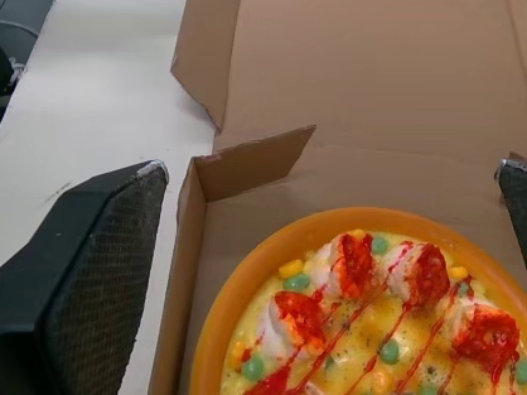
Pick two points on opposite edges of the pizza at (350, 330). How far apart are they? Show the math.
Actual size ≈ 12.7 cm
Edge pixels: (235, 330), (518, 330)
Apparent size = 518 - 235 = 283 px
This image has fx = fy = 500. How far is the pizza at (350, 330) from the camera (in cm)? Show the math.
Depth = focal length · actual size / apparent size = 500 · 12.7 / 283 = 22.4 cm
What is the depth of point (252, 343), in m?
0.21
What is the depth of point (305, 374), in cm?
20.6
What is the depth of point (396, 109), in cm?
31.8
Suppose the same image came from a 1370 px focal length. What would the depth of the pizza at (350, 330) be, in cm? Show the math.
Depth = focal length · actual size / apparent size = 1370 · 12.7 / 283 = 61.5 cm
